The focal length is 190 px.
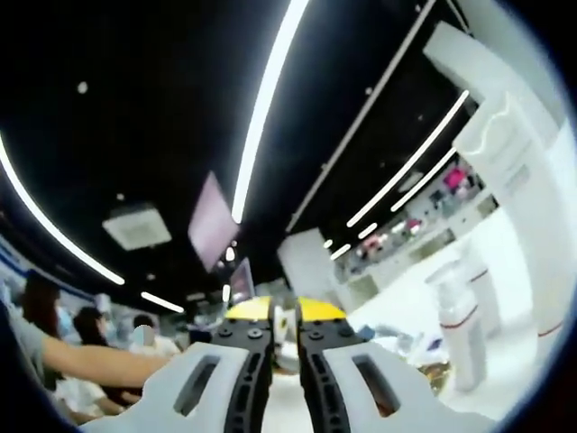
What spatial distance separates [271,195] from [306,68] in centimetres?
237.4

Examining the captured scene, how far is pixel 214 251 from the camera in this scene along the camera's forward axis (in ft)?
3.39

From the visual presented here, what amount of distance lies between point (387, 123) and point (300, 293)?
12.829 feet

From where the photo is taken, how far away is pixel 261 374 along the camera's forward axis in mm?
49

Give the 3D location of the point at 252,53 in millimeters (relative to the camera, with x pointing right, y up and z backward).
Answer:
(-329, 1556, -1322)

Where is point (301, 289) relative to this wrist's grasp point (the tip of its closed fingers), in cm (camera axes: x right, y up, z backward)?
(31.7, -161.7, -402.9)

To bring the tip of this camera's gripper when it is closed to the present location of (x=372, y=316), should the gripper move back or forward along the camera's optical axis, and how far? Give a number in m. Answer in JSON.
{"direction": "forward", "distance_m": 0.366}

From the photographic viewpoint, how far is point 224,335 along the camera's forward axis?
0.07 meters

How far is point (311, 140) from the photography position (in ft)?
8.98

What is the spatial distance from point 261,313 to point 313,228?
527.8 cm

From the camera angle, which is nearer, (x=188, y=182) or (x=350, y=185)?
(x=188, y=182)

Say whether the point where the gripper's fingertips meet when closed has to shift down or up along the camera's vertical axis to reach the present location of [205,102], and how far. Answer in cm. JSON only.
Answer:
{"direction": "up", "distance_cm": 124.9}

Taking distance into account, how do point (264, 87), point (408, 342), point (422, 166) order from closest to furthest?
point (408, 342)
point (264, 87)
point (422, 166)

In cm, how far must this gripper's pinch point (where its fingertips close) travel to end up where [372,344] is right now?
7.5

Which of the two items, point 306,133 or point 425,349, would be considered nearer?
point 425,349

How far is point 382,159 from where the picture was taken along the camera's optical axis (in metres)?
3.62

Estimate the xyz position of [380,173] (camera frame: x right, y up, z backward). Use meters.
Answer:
(2.230, 1.009, -4.100)

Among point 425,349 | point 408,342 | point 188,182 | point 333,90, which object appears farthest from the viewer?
point 188,182

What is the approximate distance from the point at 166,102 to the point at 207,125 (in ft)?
1.94

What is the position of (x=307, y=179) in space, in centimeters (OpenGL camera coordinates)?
(39.1, 68.3, -357.3)

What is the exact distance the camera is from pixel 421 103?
7.762 ft

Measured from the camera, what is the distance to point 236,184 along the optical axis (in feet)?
8.38

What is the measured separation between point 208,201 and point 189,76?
138.8cm

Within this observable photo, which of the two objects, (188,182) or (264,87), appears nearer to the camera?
(264,87)

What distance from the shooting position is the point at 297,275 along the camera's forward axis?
436.4 centimetres

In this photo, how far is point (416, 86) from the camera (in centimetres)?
201.8

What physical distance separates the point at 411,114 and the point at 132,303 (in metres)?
7.86
